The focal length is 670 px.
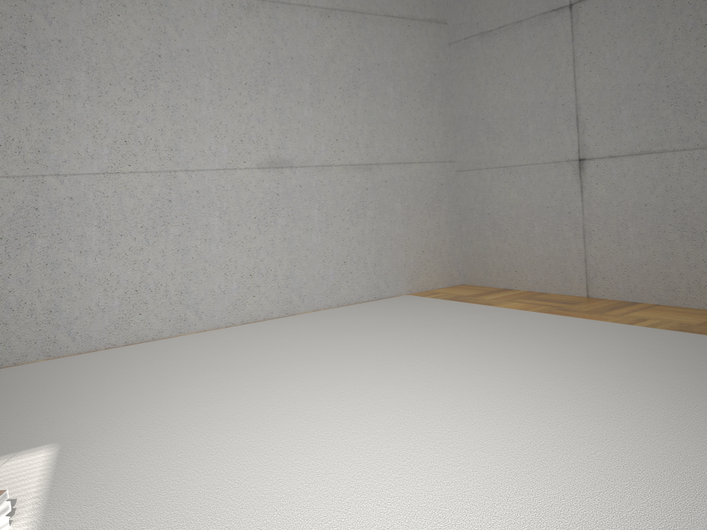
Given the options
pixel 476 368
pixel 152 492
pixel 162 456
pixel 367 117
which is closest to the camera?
pixel 152 492

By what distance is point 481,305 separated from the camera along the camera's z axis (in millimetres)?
5271

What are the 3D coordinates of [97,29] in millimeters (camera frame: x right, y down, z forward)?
(-1734, -1592, 4421)

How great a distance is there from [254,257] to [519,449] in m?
3.16

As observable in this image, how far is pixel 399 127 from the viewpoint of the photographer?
5.94 m

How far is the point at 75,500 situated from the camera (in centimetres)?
226

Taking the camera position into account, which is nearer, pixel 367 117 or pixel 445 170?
pixel 367 117

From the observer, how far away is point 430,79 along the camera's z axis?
6116 mm

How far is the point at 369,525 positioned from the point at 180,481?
29.2 inches

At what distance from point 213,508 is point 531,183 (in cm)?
425

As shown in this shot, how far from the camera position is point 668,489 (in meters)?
2.04

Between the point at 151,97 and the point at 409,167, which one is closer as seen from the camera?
the point at 151,97

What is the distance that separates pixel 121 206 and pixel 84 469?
245 centimetres

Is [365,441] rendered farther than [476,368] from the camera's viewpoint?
No

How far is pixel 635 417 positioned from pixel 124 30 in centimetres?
395

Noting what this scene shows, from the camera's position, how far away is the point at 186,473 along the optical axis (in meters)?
2.41

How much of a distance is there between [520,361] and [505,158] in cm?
272

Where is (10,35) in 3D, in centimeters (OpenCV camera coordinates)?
(-217, -145, 413)

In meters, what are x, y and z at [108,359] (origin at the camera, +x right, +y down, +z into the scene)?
(-1.53, 0.59, 4.26)

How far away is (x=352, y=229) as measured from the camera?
569cm

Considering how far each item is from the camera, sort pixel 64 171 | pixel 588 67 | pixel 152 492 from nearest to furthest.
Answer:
pixel 152 492 → pixel 64 171 → pixel 588 67

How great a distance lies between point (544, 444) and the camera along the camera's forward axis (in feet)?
8.01

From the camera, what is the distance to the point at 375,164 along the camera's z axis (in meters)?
5.80
